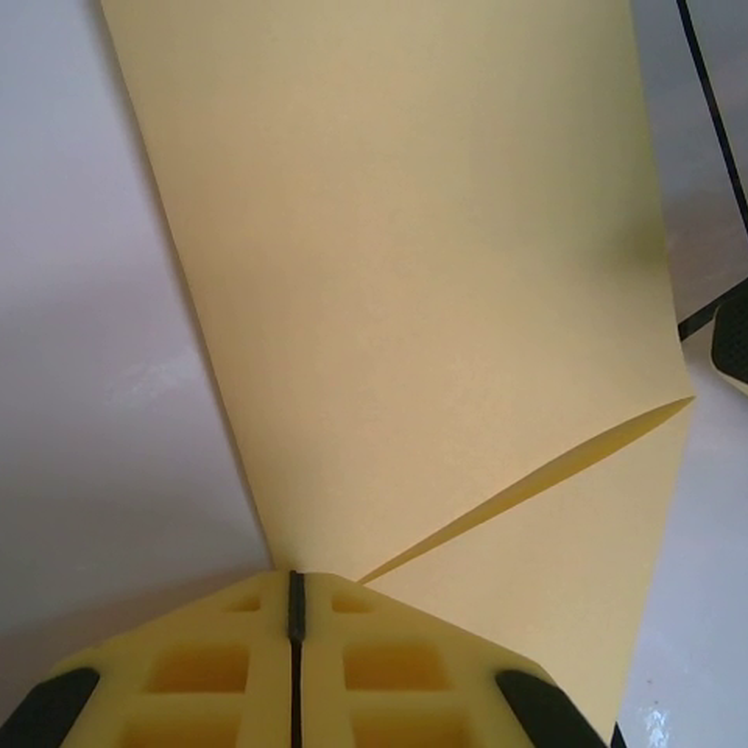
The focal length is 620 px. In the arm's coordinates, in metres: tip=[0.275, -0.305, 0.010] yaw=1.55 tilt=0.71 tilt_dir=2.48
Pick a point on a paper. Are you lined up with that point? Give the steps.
Paper: at (410, 190)
Where the gripper would land if it went straight down: (288, 597)
Gap right in the image: about 0.025 m
Gap up in the image: about 0.070 m
Image right, in the arm's axes = (cos(yaw), sin(yaw)) = (cos(1.55), sin(1.55)) = (0.021, 1.000)
Image up, in the arm's axes = (-sin(yaw), cos(yaw)) = (-1.000, 0.021)
Move = gap right * image right + gap up * image up = 0.025 * (0.021, 1.000) + 0.070 * (-1.000, 0.021) = (-0.069, 0.026) m
Target = tip + move = (0.275, -0.305) + (-0.069, 0.026) = (0.206, -0.279) m
Length of the move = sqrt((-0.069)^2 + 0.026^2) = 0.074 m
Lined up (within 0.02 m)? 0.074 >= 0.02, so no
